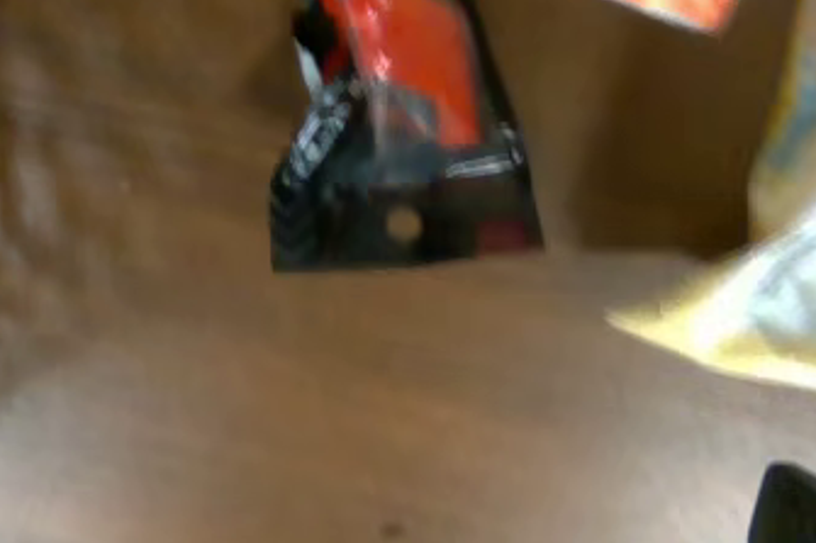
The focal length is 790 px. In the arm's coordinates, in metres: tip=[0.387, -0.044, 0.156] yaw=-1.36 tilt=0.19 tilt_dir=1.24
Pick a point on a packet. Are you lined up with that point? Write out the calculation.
Packet: at (403, 174)
Going straight down, the gripper lands at: (446, 183)
Error right in the picture ≈ -0.012 m
Error up in the picture ≈ 0.003 m
Picture right, in the arm's axes = (cos(yaw), sin(yaw)) = (cos(-1.36), sin(-1.36)) = (0.209, -0.978)
Picture up, in the arm's axes = (-sin(yaw), cos(yaw)) = (0.978, 0.209)
Move = error right × picture right + error up × picture up = -0.012 × (0.209, -0.978) + 0.003 × (0.978, 0.209) = (0.000, 0.012) m
Target = tip + move = (0.387, -0.044) + (0.000, 0.012) = (0.387, -0.032) m
Length of the move = √(0.000² + 0.012²) = 0.012 m
Lined up (within 0.02 m)? 0.012 < 0.02, so yes
